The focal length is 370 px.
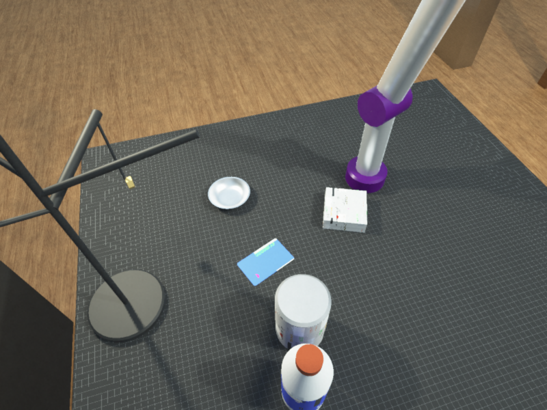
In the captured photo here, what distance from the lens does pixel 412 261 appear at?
2.088 ft

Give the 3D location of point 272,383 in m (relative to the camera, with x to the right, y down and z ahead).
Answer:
(-0.001, 0.251, 0.520)

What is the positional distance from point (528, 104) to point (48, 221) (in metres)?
2.66

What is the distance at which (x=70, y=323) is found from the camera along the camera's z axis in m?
1.37

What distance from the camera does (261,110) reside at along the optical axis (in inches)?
85.88

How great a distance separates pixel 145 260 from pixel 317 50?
2.34m

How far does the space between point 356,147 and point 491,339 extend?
446 mm

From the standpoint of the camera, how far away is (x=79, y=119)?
215.5cm

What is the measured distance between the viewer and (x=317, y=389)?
1.343 ft

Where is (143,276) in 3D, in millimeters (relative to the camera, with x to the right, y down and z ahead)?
(-215, 118, 612)

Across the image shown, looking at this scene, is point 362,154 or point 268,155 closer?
point 362,154

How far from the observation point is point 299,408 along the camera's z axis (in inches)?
18.32

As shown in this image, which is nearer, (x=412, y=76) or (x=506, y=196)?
(x=412, y=76)

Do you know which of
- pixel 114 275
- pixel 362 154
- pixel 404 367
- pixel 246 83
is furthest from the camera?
pixel 246 83

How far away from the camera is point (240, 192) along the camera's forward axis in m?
0.73

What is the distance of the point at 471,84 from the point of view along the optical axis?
7.570 feet

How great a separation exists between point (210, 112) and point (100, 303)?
1.75 meters
